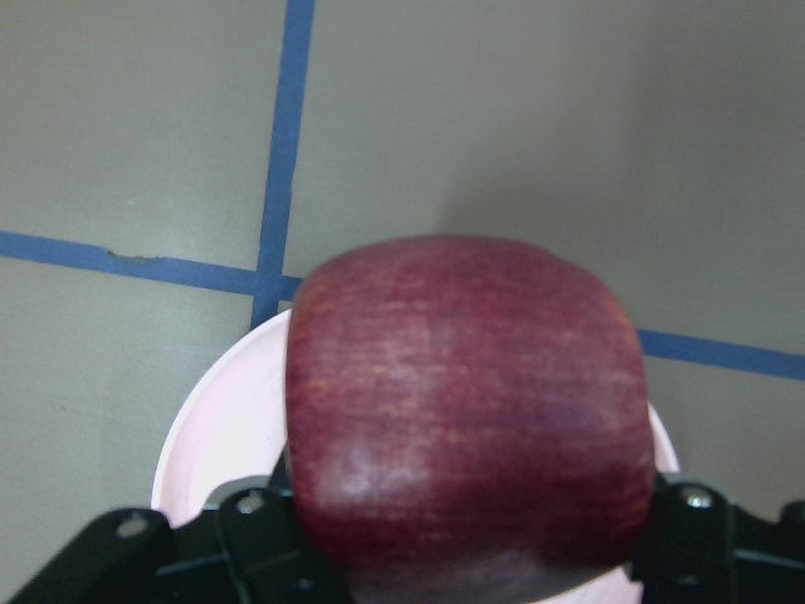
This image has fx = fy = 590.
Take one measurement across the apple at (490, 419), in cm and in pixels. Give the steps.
True size ≈ 6.6 cm
Opposite edges: (286, 419), (649, 419)
Size in the image = 649 - 286 = 363 px
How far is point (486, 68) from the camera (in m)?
0.212
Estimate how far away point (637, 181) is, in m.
0.218
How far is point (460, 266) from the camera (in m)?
0.109
